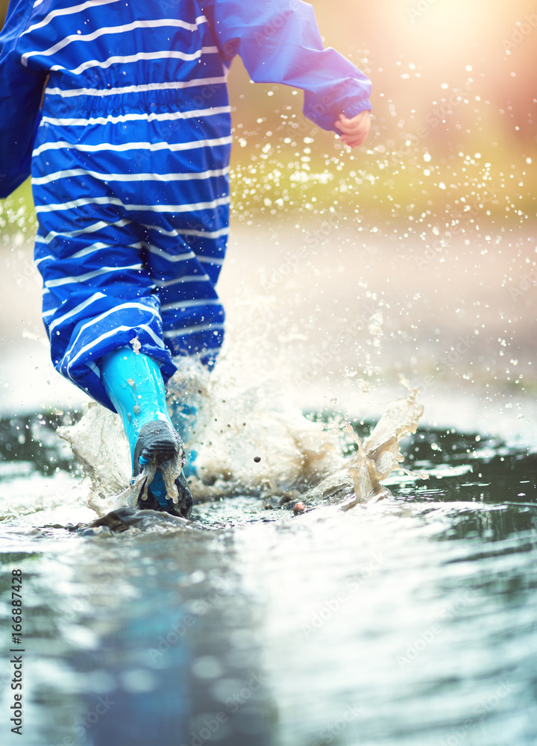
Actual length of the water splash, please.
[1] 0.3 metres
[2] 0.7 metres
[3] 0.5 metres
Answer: 3
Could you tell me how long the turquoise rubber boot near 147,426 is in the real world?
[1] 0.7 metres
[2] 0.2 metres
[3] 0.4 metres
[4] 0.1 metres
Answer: 2
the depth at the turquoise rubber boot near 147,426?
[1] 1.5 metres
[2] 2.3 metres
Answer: 1
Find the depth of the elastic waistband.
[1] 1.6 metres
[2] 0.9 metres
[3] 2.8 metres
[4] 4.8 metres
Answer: 1
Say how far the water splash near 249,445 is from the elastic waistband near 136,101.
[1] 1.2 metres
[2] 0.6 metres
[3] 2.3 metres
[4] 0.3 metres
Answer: 2
